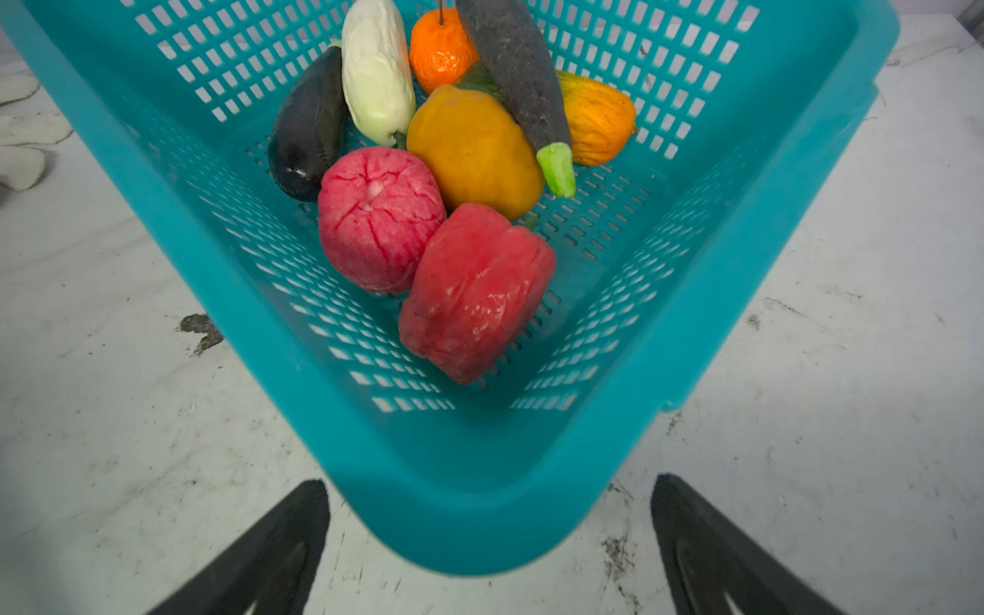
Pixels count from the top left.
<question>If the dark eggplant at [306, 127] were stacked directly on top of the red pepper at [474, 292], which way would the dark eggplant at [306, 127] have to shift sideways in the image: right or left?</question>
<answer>right</answer>
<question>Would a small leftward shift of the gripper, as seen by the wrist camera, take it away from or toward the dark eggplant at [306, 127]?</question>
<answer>toward</answer>
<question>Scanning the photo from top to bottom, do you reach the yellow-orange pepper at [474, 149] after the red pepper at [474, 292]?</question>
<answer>no</answer>
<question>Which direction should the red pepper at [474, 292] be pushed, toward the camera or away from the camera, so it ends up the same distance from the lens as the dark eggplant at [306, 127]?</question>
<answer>away from the camera</answer>
